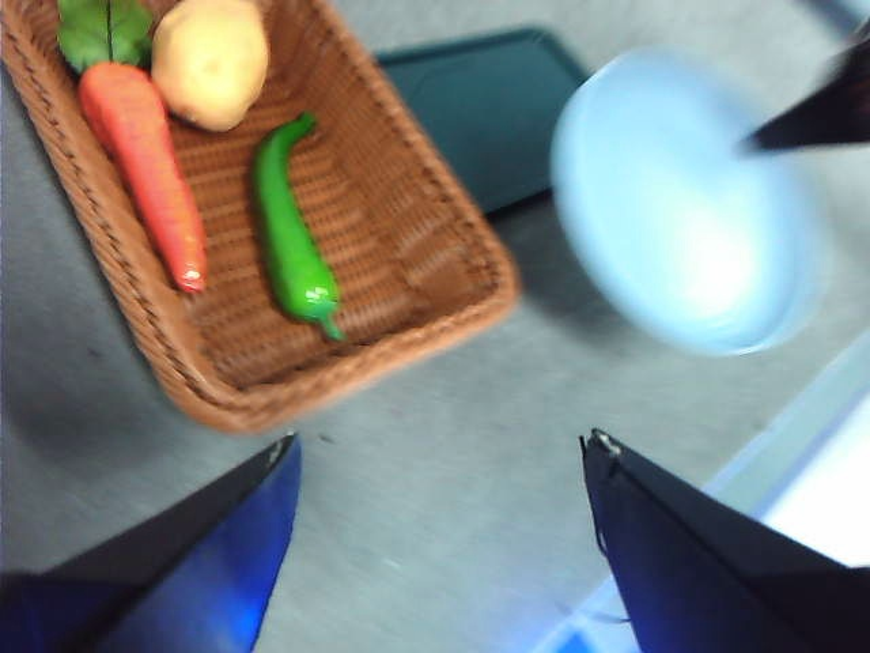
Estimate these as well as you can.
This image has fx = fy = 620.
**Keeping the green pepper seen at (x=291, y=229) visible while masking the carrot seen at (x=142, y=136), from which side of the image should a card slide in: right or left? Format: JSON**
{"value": "left"}

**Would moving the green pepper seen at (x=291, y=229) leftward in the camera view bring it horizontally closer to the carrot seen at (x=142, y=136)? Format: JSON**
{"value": "yes"}

